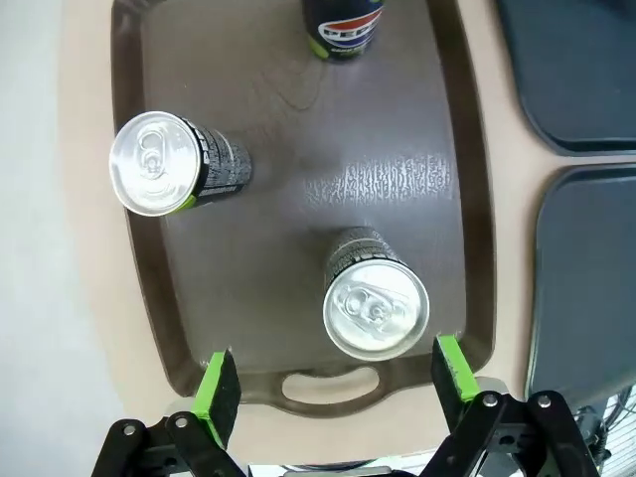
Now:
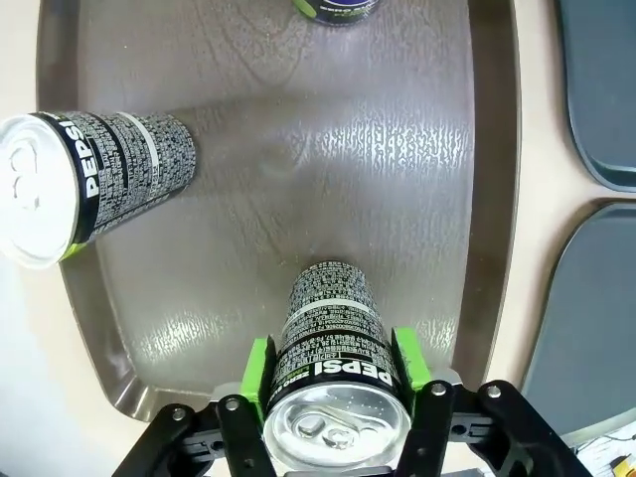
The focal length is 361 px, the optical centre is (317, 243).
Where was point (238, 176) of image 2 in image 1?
[282, 177]
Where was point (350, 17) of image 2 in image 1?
[351, 55]
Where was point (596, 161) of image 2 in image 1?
[555, 137]
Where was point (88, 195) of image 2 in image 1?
[204, 162]
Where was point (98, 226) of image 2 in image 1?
[205, 187]
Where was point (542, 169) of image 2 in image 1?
[509, 149]
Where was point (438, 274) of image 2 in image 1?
[441, 239]
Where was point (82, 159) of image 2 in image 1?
[200, 139]
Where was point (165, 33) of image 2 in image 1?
[217, 75]
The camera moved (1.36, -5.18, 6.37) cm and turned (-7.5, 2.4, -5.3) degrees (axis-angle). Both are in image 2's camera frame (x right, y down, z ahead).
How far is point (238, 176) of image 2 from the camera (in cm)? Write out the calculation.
Match in image 1: (282, 177)
Lens distortion: small
Without the rotation = (282, 177) rotated by (7.5, -2.4, 5.3) degrees = (274, 122)
Parallax in y = 122 - 176 = -54 px
Pixels from centre = 122 - 243 = -121 px
Depth = (focal length * move down - pixels from centre * move ahead) / parallax = (361 * (-5.18) - (-121) * 6.37) / (-54) = (-1869.98 - (-770.77)) / (-54) = -1099.21 / (-54) = 20.4 cm
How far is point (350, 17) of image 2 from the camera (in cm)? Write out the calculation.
Match in image 1: (351, 55)
Lens distortion: too large to triangulate
Depth ~ 16.0 cm
